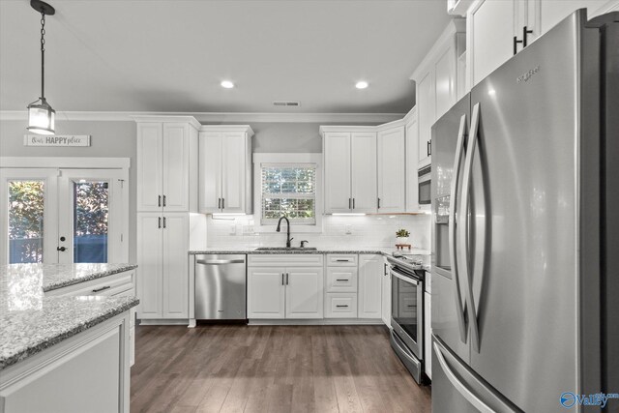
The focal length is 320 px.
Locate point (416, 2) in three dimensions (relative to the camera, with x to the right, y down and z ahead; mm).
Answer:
(738, -1409, 2213)

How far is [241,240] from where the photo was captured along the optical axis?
4.52m

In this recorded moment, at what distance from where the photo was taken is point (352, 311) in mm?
3908

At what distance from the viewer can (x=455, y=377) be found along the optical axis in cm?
123

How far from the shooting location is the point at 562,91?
2.54ft

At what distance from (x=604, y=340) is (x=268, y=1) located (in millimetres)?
2433

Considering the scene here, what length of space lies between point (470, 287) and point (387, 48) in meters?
2.38

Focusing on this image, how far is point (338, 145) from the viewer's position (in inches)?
166

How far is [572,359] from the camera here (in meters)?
0.75

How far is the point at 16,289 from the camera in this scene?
1612mm

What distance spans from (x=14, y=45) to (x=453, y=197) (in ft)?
12.2

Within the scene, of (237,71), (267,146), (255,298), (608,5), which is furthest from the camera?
(267,146)

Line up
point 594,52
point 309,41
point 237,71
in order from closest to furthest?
1. point 594,52
2. point 309,41
3. point 237,71

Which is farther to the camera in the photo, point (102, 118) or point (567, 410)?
point (102, 118)

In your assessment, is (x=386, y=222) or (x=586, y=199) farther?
(x=386, y=222)

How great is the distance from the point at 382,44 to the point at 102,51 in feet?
8.10

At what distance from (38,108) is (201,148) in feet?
7.05

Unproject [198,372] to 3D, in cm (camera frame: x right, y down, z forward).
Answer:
(-93, 140, 269)

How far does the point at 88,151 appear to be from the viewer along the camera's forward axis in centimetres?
454

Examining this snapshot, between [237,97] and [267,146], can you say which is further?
[267,146]

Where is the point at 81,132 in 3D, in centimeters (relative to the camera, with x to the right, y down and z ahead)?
(-323, -104, 455)

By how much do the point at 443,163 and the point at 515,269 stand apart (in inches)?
25.3

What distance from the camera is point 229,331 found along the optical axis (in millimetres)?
3727
